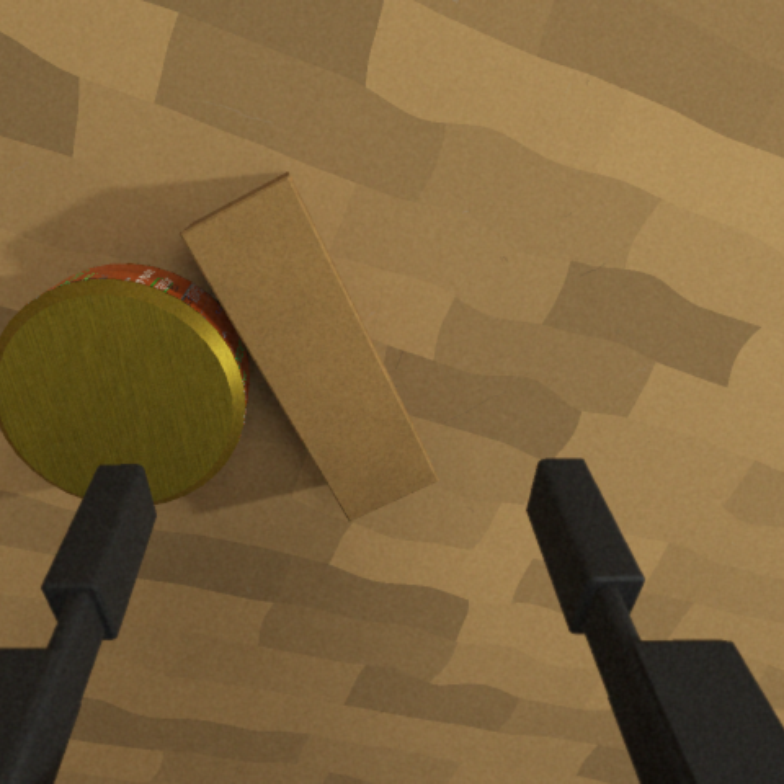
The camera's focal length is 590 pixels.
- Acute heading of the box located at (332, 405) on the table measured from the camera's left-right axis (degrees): 66 deg
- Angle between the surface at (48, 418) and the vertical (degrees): 90 deg
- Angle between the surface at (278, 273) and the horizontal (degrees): 0 deg
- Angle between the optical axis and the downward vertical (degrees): 25 deg
